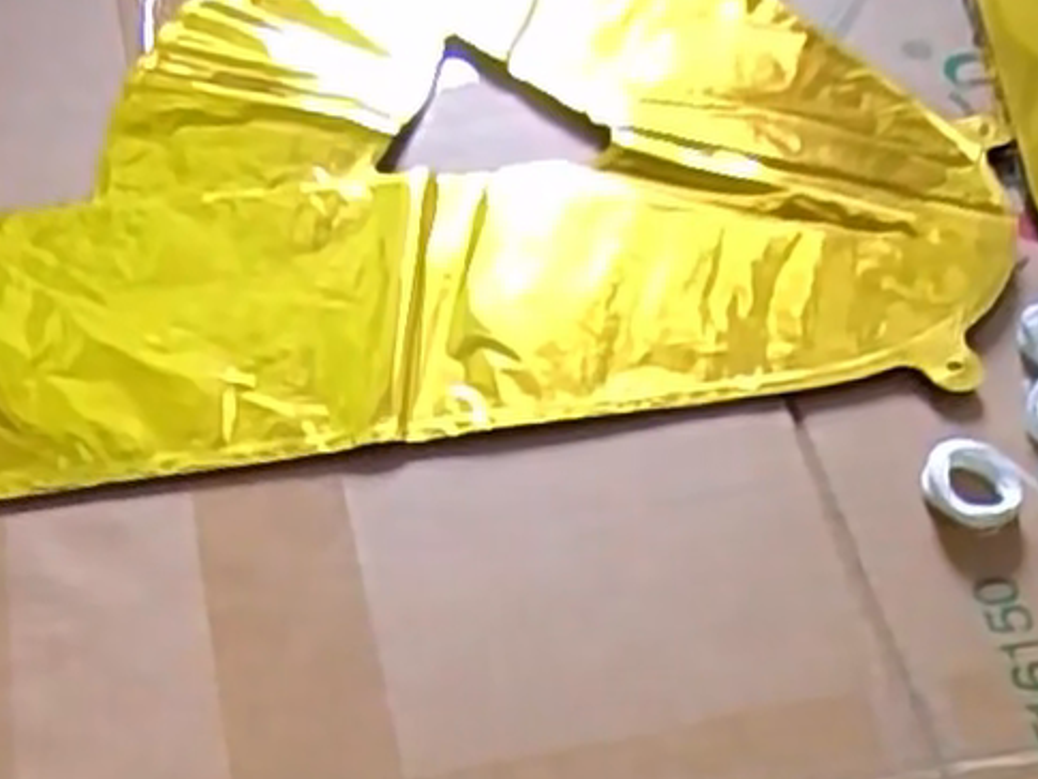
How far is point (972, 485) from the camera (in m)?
0.395
